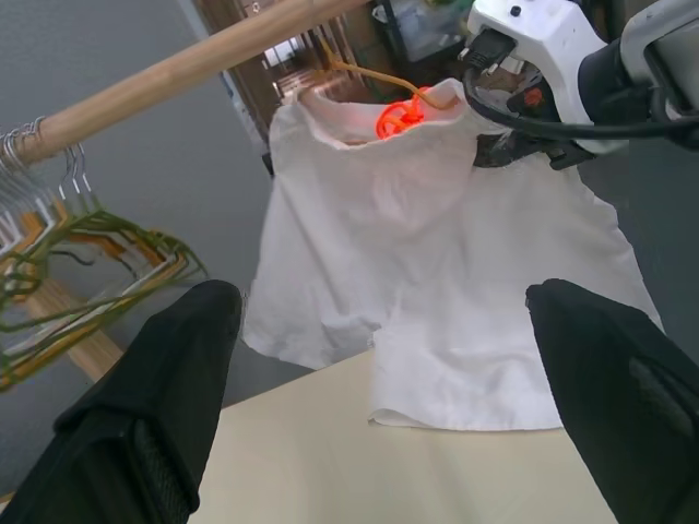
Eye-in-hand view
Q: Give the depth of the point at (564, 292) relative to the camera.
A: 8.9 cm
Q: Depth of the shorts near (437, 273) from the viewer?
A: 43.7 cm
Q: Let me check the distance from the shorts near (437, 273) to the point at (594, 440).
A: 36.4 cm
Q: Give the 3D distance separating the point at (328, 222) and the point at (453, 283).
A: 14.3 cm
Q: Seen from the camera, which is farther off, the point at (438, 437) or the point at (328, 222)?
A: The point at (328, 222)
Q: What distance separates the point at (594, 440) from the camera?
A: 7.7 cm
Q: Distance of the point at (351, 186) from the lens?
A: 43.2 cm
